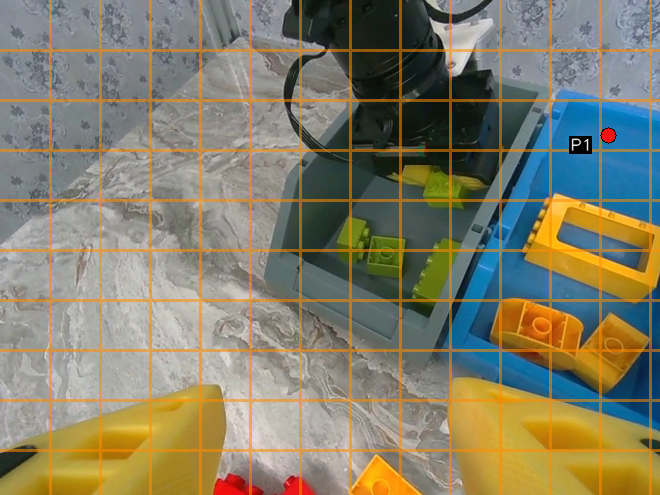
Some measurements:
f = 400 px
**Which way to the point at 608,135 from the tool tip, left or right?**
Easy: right.

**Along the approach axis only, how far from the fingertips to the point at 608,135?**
About 282 millimeters, forward only.

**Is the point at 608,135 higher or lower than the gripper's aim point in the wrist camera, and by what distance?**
That's 13 millimeters up, gripper frame.

